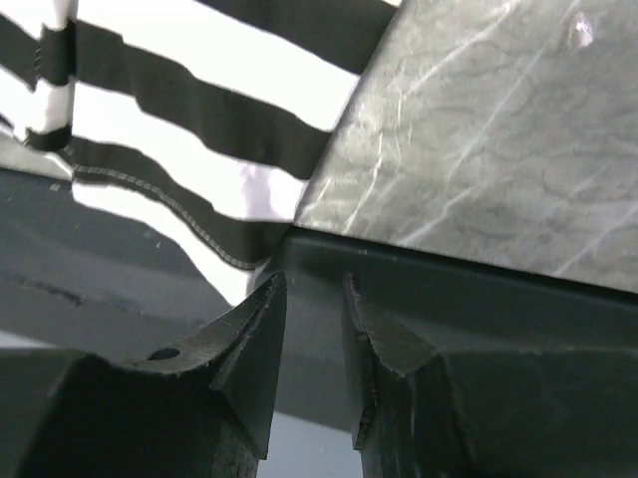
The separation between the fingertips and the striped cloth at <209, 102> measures 2.9 inches.
